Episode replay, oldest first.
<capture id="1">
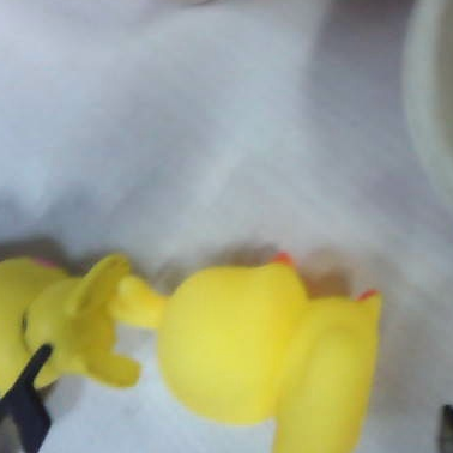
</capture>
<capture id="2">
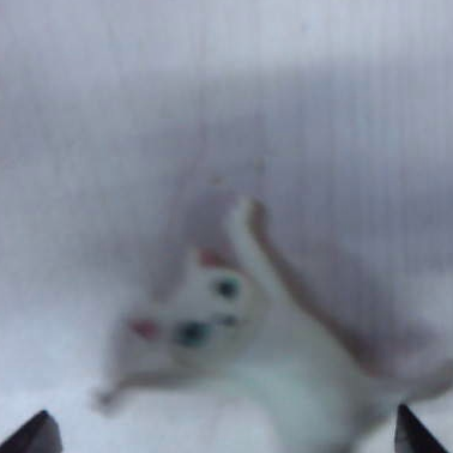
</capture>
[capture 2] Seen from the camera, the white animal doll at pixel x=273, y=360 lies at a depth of 11.3 centimeters.
